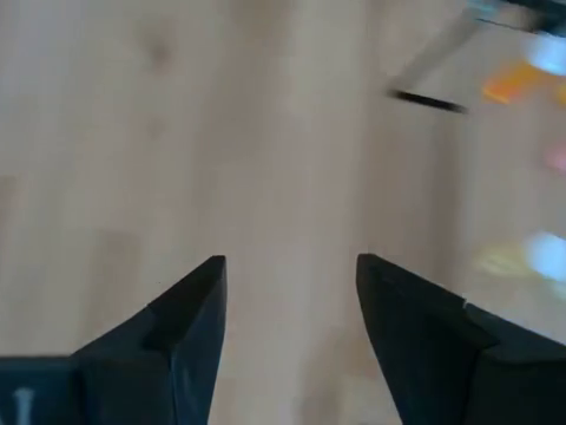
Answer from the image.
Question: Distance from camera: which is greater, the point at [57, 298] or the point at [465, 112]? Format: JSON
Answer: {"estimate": "point at [465, 112]"}

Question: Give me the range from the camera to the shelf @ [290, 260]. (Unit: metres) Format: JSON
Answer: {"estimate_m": 0.431}

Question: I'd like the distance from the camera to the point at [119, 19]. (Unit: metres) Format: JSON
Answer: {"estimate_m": 0.435}

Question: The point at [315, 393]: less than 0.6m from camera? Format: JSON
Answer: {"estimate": true}

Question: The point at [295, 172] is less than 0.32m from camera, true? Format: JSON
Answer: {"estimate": false}

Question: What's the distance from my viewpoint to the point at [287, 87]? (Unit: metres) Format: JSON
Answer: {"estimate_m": 0.466}

